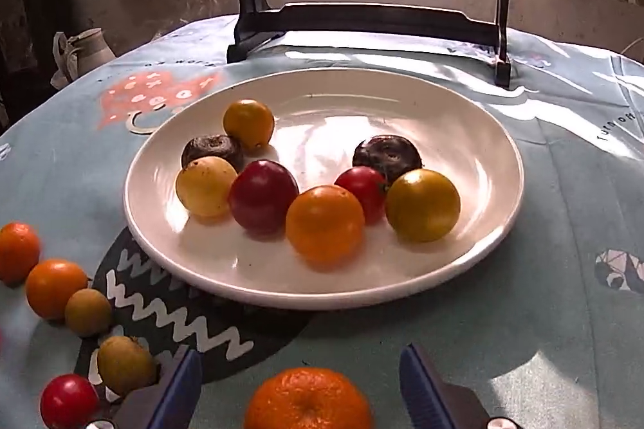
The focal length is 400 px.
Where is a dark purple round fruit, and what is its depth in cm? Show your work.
Position in the image: (263, 190)
Edges: (246, 229), (277, 163)
Span in pixels = √((277 − 246)² + (229 − 163)²) = 73 px
Actual span ≈ 3.9 cm
Depth = focal length × actual span / span in pixels = 400 × 3.9 / 73 = 21.4 cm
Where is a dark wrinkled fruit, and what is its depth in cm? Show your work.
Position in the image: (224, 146)
Edges: (183, 149), (242, 153)
Span in pixels = √((242 − 183)² + (153 − 149)²) = 59 px
Actual span ≈ 4.1 cm
Depth = focal length × actual span / span in pixels = 400 × 4.1 / 59 = 27.8 cm
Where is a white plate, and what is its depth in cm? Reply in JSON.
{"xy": [331, 109], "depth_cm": 32.6}
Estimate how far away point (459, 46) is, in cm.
48.4
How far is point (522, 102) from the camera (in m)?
0.333
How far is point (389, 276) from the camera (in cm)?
19.2
